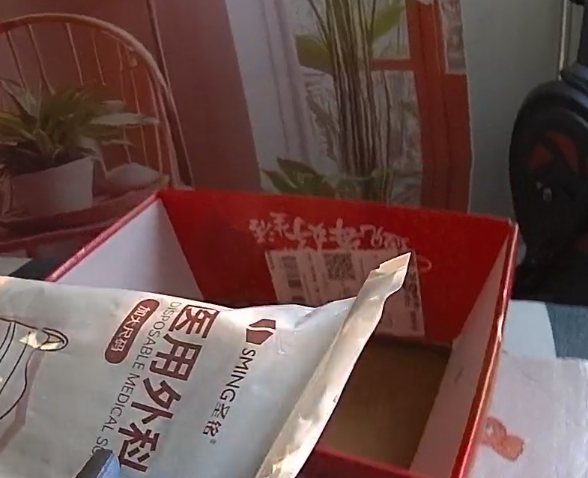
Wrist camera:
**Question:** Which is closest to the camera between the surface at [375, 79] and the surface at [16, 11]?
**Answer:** The surface at [16, 11] sits closer.

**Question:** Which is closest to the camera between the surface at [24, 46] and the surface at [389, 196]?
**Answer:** The surface at [24, 46] sits closer.

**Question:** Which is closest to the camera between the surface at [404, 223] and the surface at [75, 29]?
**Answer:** The surface at [404, 223] sits closer.

